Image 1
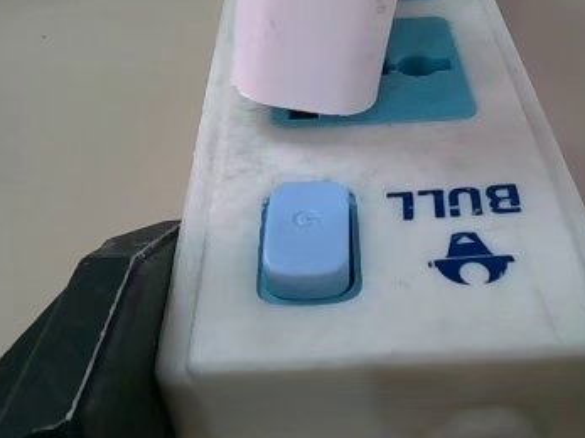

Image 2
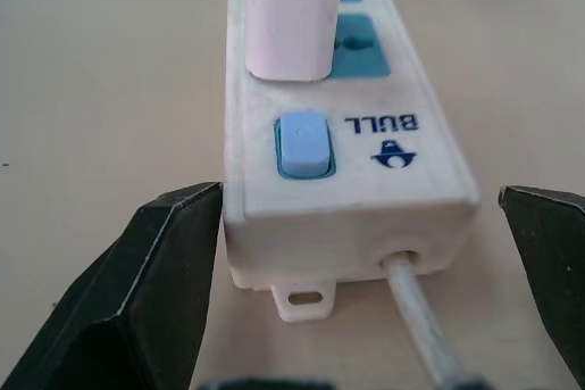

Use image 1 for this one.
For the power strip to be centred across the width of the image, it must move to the left.
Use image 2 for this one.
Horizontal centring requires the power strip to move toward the left.
